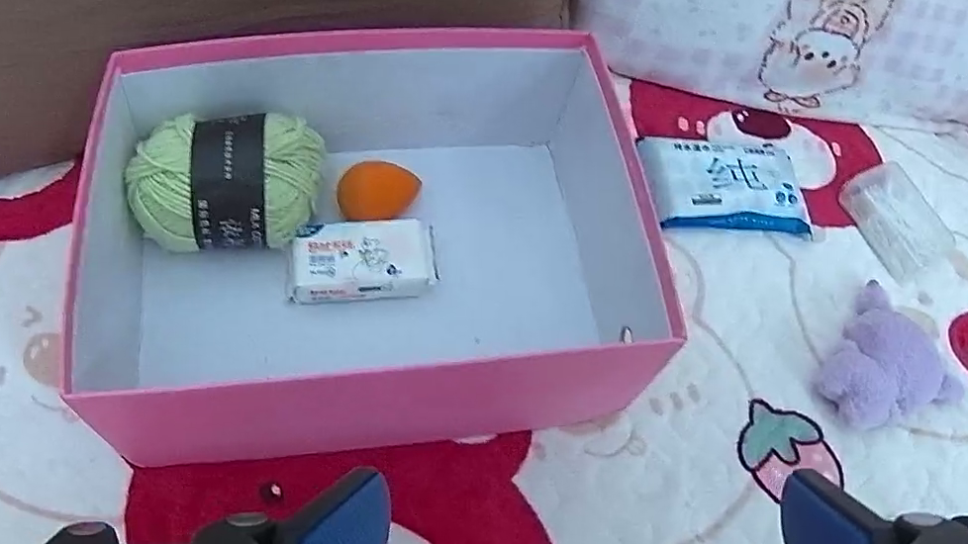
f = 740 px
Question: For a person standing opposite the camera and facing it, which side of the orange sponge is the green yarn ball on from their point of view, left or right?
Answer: right

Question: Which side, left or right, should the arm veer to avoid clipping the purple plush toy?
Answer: left

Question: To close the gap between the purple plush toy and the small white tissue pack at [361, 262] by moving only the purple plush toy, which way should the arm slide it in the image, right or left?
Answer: left

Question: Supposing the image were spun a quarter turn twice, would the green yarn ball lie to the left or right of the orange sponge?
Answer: right

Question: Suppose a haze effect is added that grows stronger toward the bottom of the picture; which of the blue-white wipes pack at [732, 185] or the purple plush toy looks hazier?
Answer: the purple plush toy

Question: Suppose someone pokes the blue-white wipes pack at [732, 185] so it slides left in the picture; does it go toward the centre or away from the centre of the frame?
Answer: toward the centre

